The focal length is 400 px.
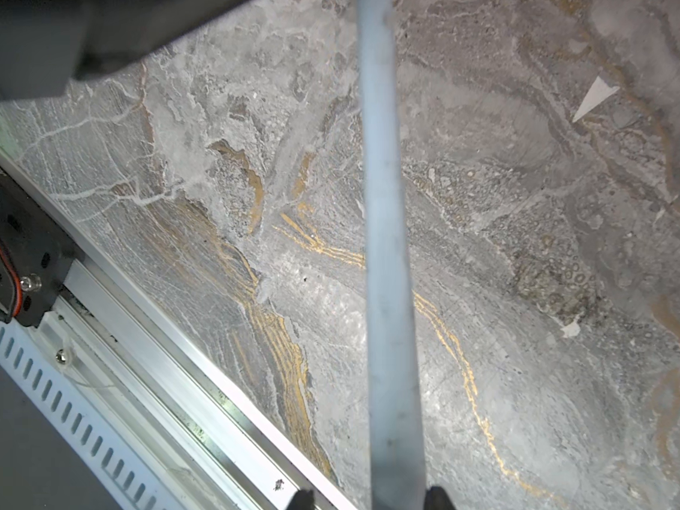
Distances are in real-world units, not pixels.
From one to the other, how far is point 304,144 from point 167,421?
0.191 m

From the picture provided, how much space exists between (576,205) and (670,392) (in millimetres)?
87

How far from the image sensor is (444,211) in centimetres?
19.5

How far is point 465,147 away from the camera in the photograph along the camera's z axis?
19.0 centimetres

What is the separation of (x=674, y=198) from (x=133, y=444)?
0.339 m

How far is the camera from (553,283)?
0.177 m

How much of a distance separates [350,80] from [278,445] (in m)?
0.196

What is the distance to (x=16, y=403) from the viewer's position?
0.325 m

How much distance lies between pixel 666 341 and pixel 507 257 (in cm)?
7.5

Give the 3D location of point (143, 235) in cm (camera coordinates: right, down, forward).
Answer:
(-12.3, -1.0, 26.7)

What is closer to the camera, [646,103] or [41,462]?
[646,103]

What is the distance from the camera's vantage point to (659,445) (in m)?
0.163

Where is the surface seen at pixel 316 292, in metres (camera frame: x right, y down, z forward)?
(-0.012, 0.020, 0.223)

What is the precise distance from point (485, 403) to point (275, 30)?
0.211 m

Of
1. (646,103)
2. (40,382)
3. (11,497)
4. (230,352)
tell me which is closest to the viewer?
(646,103)

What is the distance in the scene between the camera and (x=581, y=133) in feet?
0.561

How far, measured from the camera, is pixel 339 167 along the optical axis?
8.46 inches

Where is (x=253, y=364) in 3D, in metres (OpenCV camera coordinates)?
(-0.051, 0.062, 0.242)

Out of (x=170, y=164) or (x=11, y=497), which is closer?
(x=170, y=164)

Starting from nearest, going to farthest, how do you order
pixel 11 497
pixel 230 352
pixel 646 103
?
1. pixel 646 103
2. pixel 230 352
3. pixel 11 497

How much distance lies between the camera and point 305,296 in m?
0.226

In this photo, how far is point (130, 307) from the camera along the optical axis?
276 mm

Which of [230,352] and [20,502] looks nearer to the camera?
[230,352]
